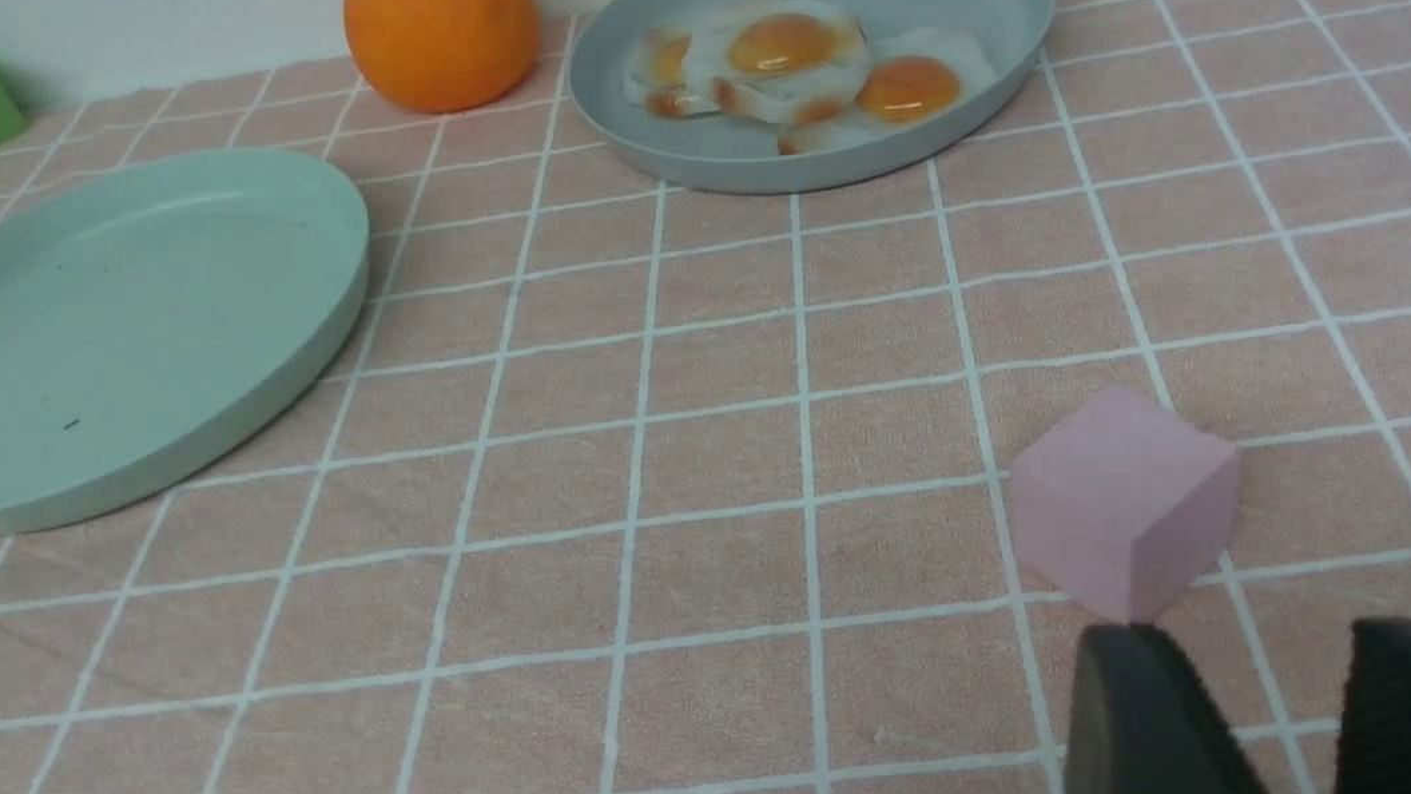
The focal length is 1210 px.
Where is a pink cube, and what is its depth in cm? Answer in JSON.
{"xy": [1123, 483], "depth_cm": 25.6}
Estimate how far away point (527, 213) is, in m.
0.443
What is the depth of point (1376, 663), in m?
0.105
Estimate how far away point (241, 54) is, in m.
0.570
